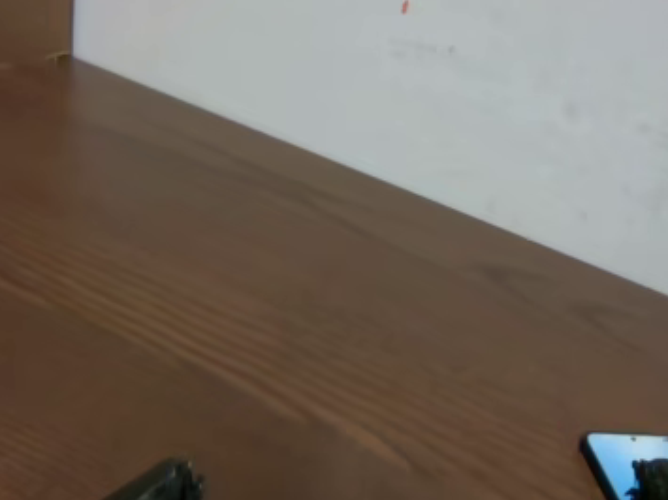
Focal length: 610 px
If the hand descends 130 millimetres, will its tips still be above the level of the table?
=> yep
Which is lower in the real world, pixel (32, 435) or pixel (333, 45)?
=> pixel (32, 435)
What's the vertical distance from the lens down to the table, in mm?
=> 243 millimetres
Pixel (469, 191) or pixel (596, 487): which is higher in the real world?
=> pixel (469, 191)
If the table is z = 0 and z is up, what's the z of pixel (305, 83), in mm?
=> 65 millimetres
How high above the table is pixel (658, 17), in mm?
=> 227 millimetres
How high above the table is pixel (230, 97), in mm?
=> 22 millimetres
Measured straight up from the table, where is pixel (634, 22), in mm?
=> 217 millimetres
